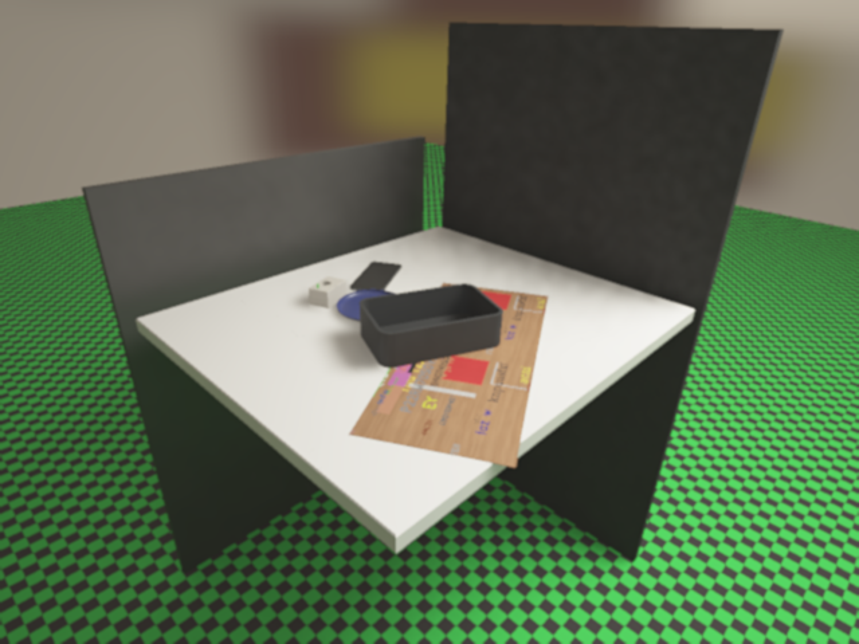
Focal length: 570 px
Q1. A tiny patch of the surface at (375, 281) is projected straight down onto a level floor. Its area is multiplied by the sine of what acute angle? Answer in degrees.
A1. 90

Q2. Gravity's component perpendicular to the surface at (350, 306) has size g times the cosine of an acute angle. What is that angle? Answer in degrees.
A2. 3

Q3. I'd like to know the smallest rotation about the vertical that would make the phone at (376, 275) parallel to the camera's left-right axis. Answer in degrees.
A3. 76

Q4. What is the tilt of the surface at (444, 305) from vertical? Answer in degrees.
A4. 0

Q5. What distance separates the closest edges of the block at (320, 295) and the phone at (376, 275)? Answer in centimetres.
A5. 2.8

